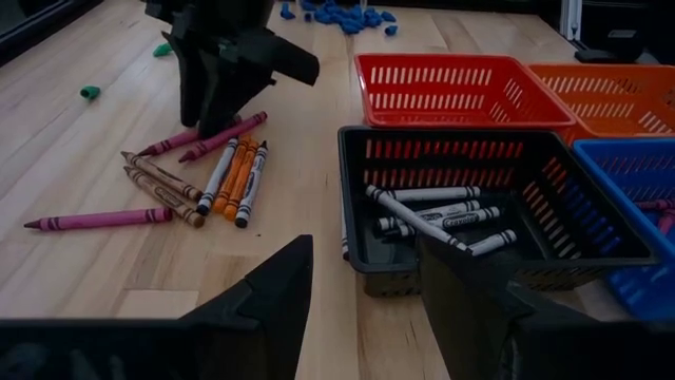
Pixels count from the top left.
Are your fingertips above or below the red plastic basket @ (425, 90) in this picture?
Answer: In the picture, the fingertips are below the red plastic basket @ (425, 90).
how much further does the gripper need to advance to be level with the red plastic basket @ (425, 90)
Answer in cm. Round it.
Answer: The red plastic basket @ (425, 90) is 25 cm ahead.
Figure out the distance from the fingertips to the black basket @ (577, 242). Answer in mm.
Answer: Something like 172 mm.
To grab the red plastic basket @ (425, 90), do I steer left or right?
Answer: I'd say right.
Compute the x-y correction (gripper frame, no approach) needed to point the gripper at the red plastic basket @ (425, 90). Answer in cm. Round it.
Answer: To line the gripper up with the red plastic basket @ (425, 90) in its own frame, it should move 7 cm to the right and 4 cm up.
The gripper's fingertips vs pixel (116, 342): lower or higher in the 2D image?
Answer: In the 2D image, the gripper's fingertips appear higher than pixel (116, 342).
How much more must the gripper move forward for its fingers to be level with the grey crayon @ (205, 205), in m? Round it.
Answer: 0.12 m ahead.
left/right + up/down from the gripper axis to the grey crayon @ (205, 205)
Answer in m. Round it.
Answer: To center the grey crayon @ (205, 205) on the tool axis, the gripper moves 0.10 m to the left and 0.03 m down.
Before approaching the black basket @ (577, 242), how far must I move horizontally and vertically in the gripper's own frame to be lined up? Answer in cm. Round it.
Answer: The in-plane displacement from the gripper axis to the black basket @ (577, 242) amounts to 14 cm to the right and 5 cm down.
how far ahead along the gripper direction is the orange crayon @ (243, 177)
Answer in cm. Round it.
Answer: 15 cm ahead.
